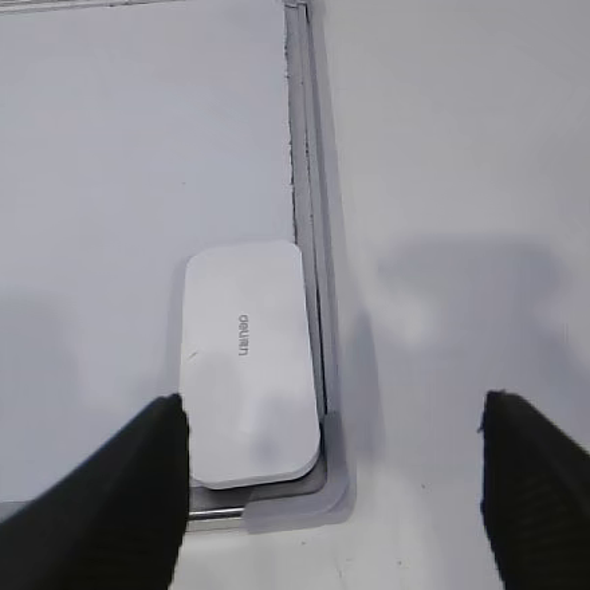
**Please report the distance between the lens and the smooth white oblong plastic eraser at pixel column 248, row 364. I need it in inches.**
12.0 in

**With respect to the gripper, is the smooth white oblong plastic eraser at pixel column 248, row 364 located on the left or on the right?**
left

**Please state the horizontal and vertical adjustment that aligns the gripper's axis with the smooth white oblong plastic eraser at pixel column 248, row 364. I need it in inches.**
left 1.4 in / down 3.2 in

